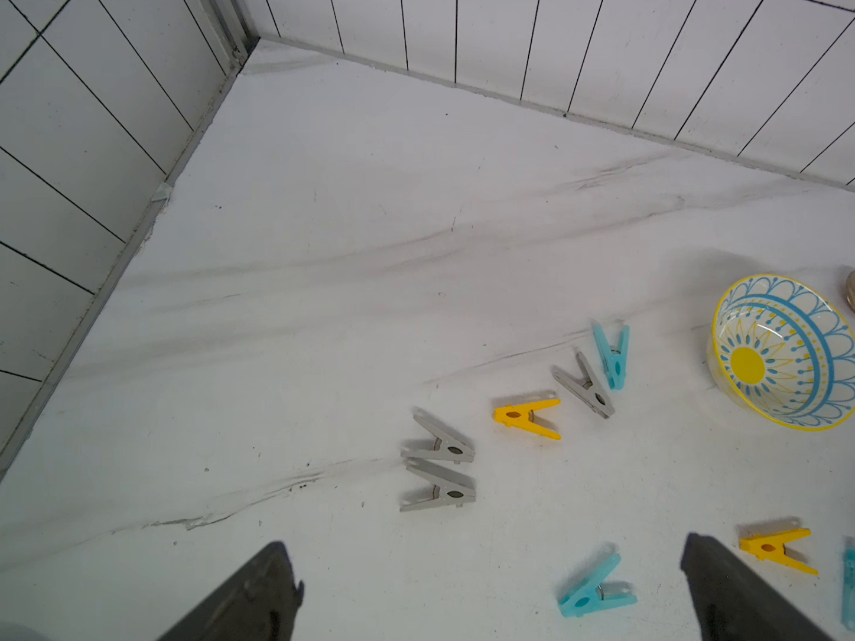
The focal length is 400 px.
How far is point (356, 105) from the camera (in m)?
0.422
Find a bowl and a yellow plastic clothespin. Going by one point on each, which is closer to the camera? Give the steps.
Bowl: pixel (785, 355), depth ≈ 35.3 cm
Yellow plastic clothespin: pixel (765, 545), depth ≈ 31.1 cm
Comparison: 31.1 < 35.3
Closer to the camera: yellow plastic clothespin
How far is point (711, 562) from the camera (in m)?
0.084
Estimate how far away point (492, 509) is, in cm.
30.2
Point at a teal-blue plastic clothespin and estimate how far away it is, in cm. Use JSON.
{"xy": [611, 355], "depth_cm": 34.5}
